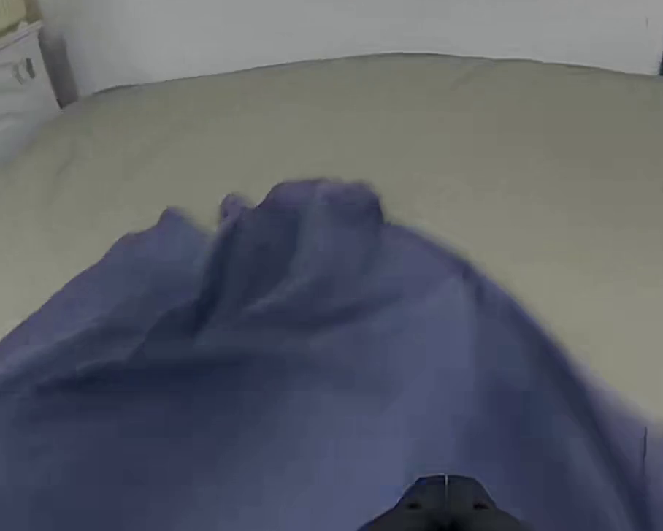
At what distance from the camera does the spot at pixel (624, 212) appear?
approximately 298 millimeters
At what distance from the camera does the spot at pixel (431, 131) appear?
approximately 481 millimeters
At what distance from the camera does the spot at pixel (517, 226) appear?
approximately 308 millimeters
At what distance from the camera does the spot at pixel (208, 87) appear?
approximately 914 millimeters
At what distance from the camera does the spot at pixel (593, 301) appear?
approximately 233 millimeters
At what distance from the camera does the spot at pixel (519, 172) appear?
approximately 375 millimeters
